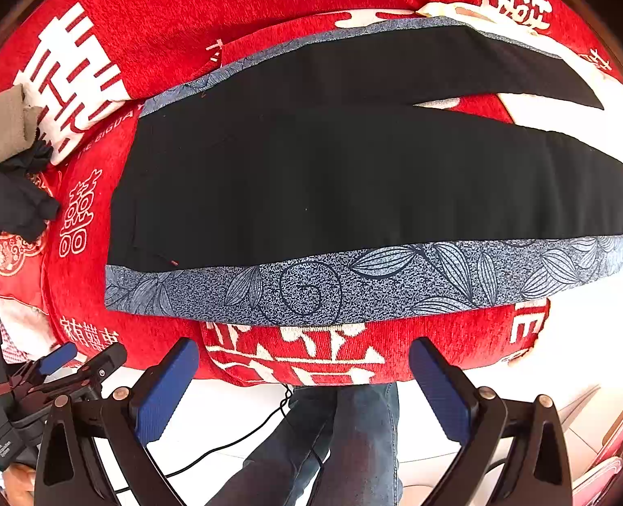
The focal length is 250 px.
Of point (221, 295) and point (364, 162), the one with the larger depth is point (221, 295).
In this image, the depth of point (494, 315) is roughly 150 millimetres.
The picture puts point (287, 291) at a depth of 181 millimetres.
